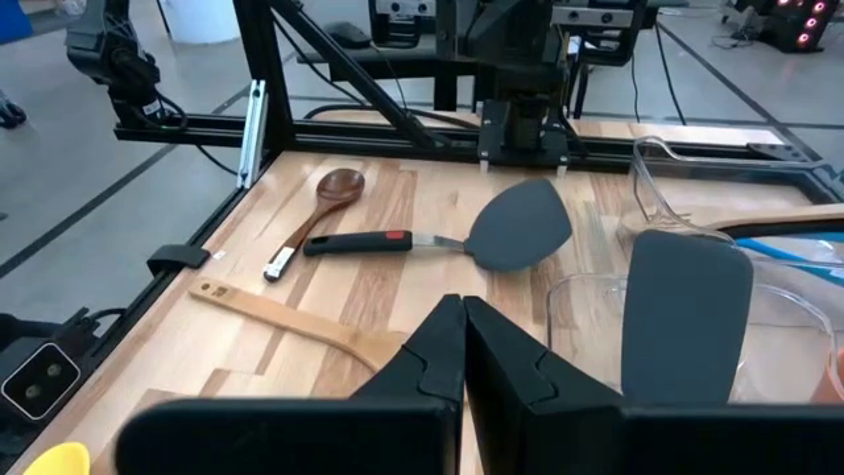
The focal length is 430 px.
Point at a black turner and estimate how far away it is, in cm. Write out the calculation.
Pixel: (690, 281)
Opposite edges: (624, 313), (744, 331)
Size in the image = √((744 − 624)² + (331 − 313)²) = 121 px
Physical size ≈ 7.3 cm
Distance = focal length × physical size ÷ size in the image = 430 × 7.3 ÷ 121 = 25.9 cm
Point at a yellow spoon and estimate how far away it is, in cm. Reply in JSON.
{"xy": [71, 454], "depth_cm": 29.0}
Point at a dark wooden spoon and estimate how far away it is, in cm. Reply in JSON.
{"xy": [340, 185], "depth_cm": 54.7}
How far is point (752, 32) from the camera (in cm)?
402.6
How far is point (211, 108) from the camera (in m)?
2.80
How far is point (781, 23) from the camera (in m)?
3.81
